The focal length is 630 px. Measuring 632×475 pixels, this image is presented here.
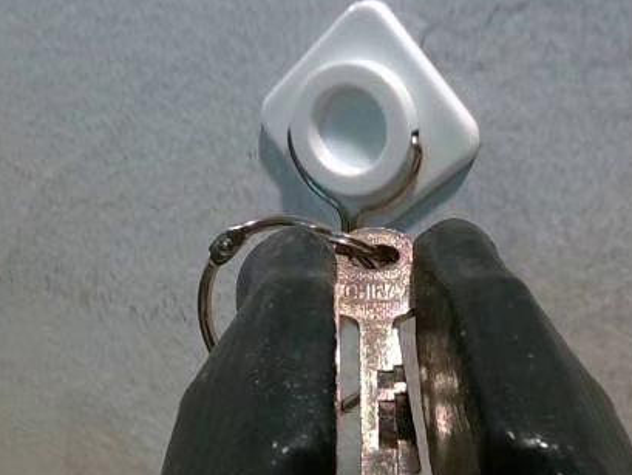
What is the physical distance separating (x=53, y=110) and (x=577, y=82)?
0.536 feet

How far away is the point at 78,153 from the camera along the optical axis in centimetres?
20.6

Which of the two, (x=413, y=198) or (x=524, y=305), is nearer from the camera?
(x=524, y=305)

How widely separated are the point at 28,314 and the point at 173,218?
10.0 cm

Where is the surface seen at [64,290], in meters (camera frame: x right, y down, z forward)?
(-0.091, 0.019, 0.230)

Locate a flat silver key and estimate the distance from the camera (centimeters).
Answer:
(374, 365), 11.0 centimeters

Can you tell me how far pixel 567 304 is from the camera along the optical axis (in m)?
0.13

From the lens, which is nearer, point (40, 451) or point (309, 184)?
point (309, 184)

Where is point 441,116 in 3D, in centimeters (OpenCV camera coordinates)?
(2.6, -2.5, 13.0)

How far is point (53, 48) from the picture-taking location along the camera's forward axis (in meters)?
0.20

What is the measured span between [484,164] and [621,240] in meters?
0.03

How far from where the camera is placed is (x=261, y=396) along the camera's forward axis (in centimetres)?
6.2

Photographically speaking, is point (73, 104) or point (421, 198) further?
point (73, 104)

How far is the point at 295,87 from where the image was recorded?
0.14 meters

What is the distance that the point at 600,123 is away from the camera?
0.12 meters

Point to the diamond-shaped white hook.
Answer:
[371, 129]

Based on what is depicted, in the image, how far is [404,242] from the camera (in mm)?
115

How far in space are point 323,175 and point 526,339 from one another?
81 millimetres

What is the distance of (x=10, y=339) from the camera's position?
261mm
